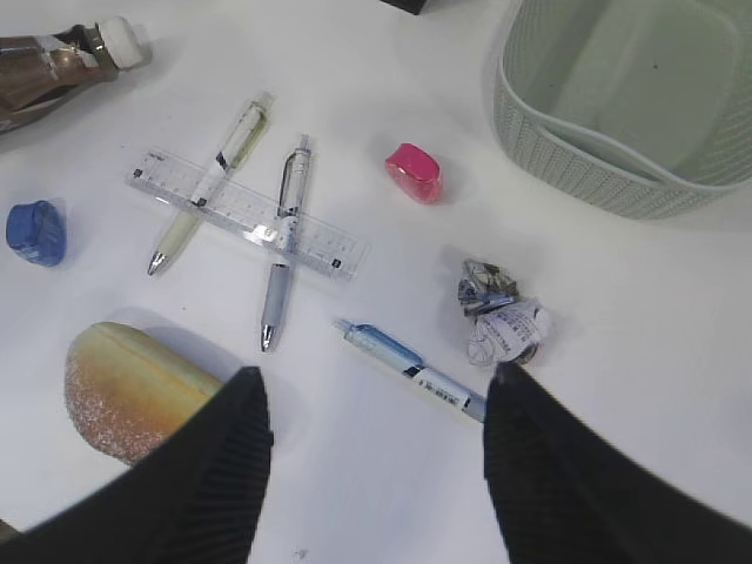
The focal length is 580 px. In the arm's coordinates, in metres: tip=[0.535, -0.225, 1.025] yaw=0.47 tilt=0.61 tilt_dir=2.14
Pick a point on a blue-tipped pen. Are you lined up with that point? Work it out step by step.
Blue-tipped pen: at (411, 368)
Where the gripper would land if lowered vertically: (393, 371)
Error right in the image ≈ 0.011 m
Error up in the image ≈ 0.002 m
Image right, in the arm's axes = (cos(yaw), sin(yaw)) = (cos(0.47), sin(0.47)) = (0.892, 0.453)
Image up, in the arm's axes = (-sin(yaw), cos(yaw)) = (-0.453, 0.892)
Move = error right × image right + error up × image up = 0.011 × (0.892, 0.453) + 0.002 × (-0.453, 0.892) = (0.009, 0.007) m
Target = tip + move = (0.535, -0.225) + (0.009, 0.007) = (0.544, -0.218) m
Distance to move = √(0.009² + 0.007²) = 0.011 m
Lined up (within 0.02 m)? 0.011 < 0.02, so yes
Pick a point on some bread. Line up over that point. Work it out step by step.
Bread: at (136, 388)
Where the gripper would land if lowered vertically: (393, 371)
Error right in the image ≈ -0.133 m
Error up in the image ≈ -0.006 m
Image right, in the arm's axes = (cos(yaw), sin(yaw)) = (cos(0.47), sin(0.47)) = (0.892, 0.453)
Image up, in the arm's axes = (-sin(yaw), cos(yaw)) = (-0.453, 0.892)
Move = error right × image right + error up × image up = -0.133 × (0.892, 0.453) + (-0.006) × (-0.453, 0.892) = (-0.116, -0.066) m
Target = tip + move = (0.535, -0.225) + (-0.116, -0.066) = (0.419, -0.291) m
Distance to move = √((-0.116)² + (-0.066)²) = 0.133 m
Lined up before the move (within 0.02 m)? 0.133 ≥ 0.02, so no
